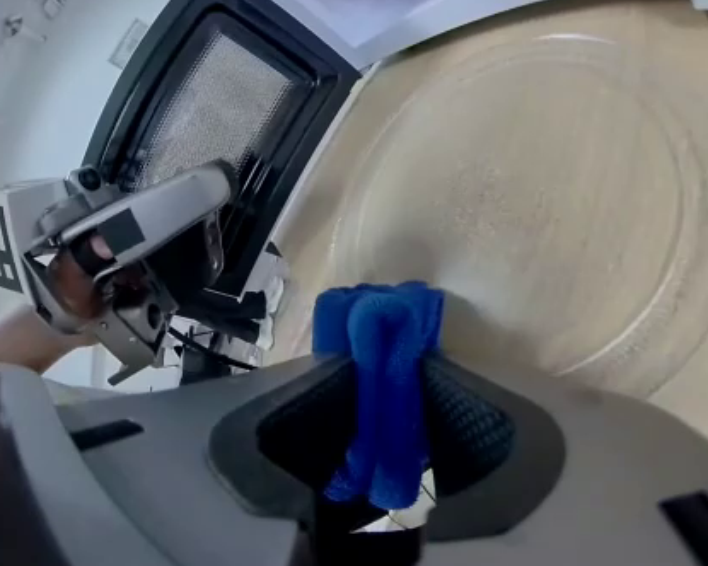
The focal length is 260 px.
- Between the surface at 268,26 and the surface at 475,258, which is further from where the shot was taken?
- the surface at 268,26
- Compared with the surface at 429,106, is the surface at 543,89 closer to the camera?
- yes
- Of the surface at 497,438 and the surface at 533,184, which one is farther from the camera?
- the surface at 533,184
